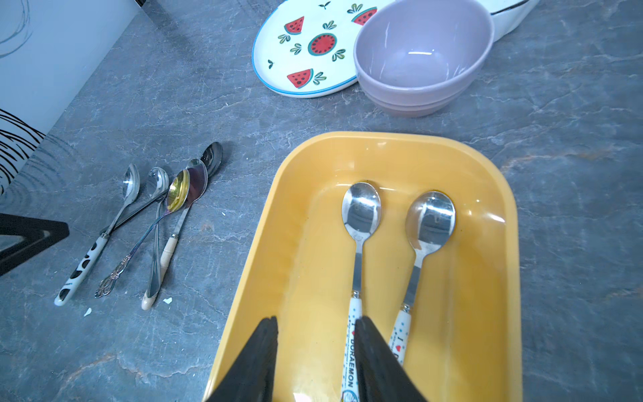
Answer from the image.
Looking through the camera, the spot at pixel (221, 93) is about 35 cm away.
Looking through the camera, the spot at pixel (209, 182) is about 30 cm away.
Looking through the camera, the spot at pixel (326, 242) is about 22 cm away.
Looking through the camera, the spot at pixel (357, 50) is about 22 cm away.
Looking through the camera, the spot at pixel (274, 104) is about 31 cm away.
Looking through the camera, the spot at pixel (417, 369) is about 17 cm away.
